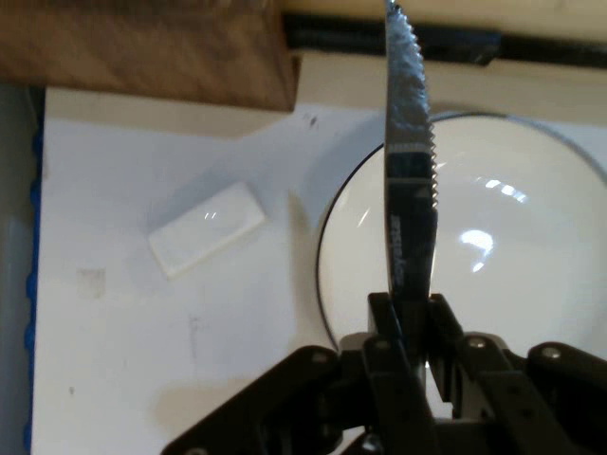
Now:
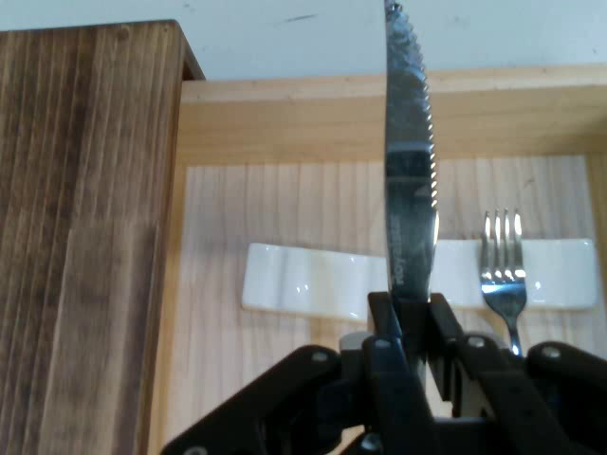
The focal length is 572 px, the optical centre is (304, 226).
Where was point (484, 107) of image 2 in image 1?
out of view
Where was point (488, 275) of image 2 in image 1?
out of view
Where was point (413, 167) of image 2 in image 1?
moved
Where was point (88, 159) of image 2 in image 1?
out of view
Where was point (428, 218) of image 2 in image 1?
moved
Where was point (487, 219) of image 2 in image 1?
out of view
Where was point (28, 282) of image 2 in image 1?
out of view
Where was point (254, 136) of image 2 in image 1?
out of view
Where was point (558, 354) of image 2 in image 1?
on the gripper
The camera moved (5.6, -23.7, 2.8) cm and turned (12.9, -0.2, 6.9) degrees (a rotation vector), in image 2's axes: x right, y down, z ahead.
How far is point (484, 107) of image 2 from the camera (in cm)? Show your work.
Same point in image 1: out of view, so can't triangulate
Estimated depth ~ 35.7 cm
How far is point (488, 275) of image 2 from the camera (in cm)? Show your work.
Same point in image 1: out of view, so can't triangulate
Estimated depth ~ 36.4 cm
